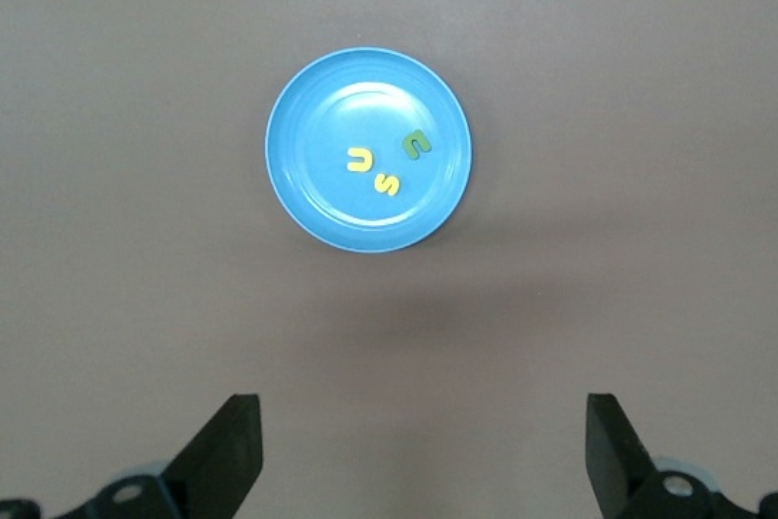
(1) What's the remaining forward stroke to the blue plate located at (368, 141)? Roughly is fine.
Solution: 0.39 meters
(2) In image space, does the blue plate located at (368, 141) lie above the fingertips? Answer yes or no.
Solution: yes
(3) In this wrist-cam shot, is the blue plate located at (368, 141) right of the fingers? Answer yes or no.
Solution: no
